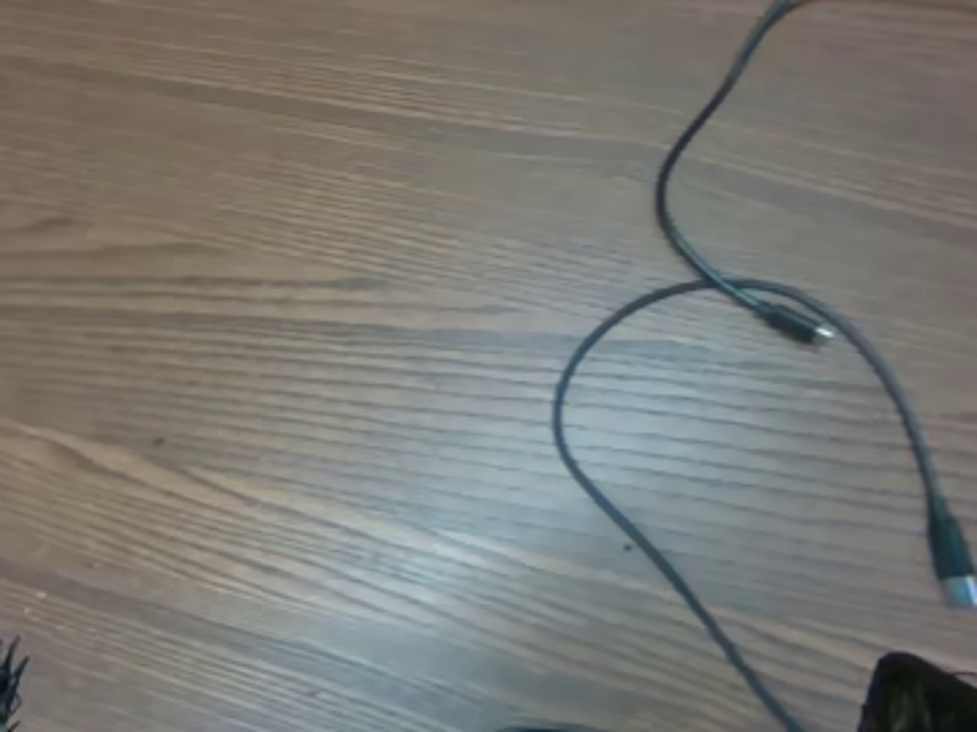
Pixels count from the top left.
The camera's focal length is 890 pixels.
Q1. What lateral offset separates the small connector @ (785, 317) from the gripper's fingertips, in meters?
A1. right 0.171

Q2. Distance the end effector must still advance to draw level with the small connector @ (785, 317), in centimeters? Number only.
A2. 33.8

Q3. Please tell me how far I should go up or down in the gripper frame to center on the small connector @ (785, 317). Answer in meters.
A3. down 0.086

